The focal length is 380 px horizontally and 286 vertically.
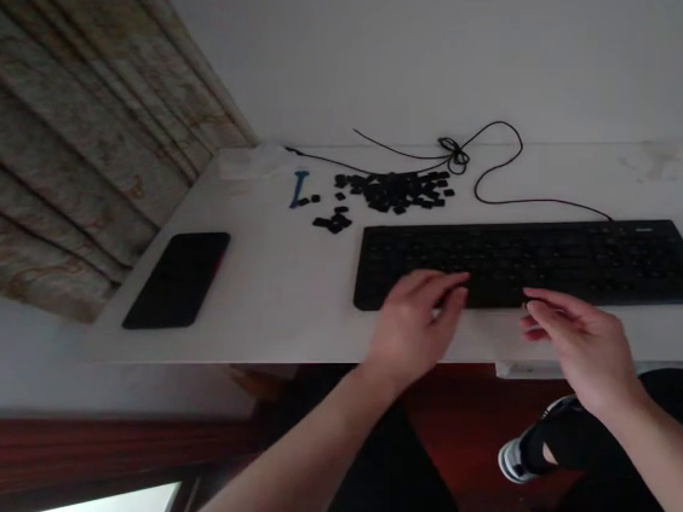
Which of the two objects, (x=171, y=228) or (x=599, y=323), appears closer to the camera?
(x=599, y=323)

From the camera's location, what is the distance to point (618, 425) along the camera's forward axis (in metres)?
0.29

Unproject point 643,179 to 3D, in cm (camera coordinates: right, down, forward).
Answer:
(45.3, -14.5, 47.0)

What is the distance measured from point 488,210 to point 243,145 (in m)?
0.44

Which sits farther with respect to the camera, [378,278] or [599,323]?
[378,278]

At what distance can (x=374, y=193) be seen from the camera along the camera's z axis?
22.66 inches

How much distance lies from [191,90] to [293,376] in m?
0.98

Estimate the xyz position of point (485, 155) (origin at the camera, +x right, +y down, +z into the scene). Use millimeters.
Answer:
(224, -207, 543)

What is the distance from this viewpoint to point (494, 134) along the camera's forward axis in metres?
0.55

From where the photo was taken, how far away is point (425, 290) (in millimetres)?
374

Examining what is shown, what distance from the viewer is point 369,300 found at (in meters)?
0.47

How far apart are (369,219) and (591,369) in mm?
359

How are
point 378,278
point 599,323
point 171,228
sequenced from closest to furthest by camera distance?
point 599,323, point 378,278, point 171,228

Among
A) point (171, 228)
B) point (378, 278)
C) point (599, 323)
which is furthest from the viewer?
point (171, 228)

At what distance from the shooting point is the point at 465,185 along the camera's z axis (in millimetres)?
542

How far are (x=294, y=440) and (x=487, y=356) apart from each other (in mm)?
204

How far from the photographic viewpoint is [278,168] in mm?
651

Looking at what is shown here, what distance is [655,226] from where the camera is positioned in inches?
16.25

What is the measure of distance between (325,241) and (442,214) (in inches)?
6.72

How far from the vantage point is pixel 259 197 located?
62.5cm

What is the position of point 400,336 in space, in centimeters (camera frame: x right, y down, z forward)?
(5.5, 9.3, 36.2)

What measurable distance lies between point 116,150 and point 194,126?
0.18 m
